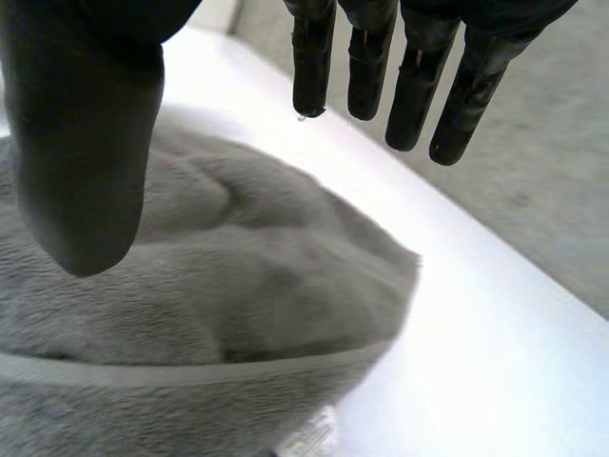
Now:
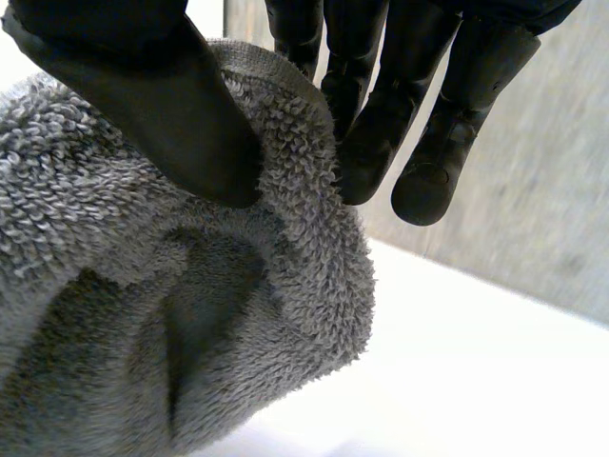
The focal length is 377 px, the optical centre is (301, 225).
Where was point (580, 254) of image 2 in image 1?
[530, 194]
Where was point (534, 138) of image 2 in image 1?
[541, 86]
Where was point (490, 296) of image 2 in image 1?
[448, 207]
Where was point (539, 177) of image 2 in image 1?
[529, 121]
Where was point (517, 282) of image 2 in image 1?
[471, 203]
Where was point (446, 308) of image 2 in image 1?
[414, 204]
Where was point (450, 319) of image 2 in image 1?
[415, 211]
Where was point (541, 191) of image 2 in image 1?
[525, 134]
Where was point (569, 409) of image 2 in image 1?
[481, 290]
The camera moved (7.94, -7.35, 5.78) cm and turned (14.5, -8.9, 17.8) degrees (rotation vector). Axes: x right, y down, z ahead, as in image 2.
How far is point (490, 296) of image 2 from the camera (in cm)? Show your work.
Match in image 1: (448, 207)
Lens distortion: small
Without the rotation = (448, 207) rotated by (-14.5, 8.9, -17.8) degrees = (522, 246)
Parallax in y = 246 - 296 = -50 px
Pixels from centre = 246 - 225 = 21 px
Depth = (focal length * move down - pixels from centre * move ahead) / parallax = (377 * (-7.35) - 21 * 5.78) / (-50) = (-2770.95 - 121.38) / (-50) = -2892.33 / (-50) = 57.8 cm
